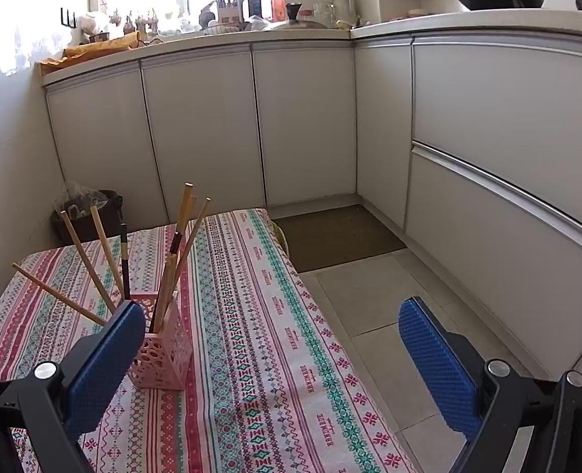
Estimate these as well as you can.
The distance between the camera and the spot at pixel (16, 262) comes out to 0.642 m.
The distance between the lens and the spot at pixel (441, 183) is 0.805 m.
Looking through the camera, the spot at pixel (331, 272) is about 1.036 m away.
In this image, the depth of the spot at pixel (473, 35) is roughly 0.520 m.
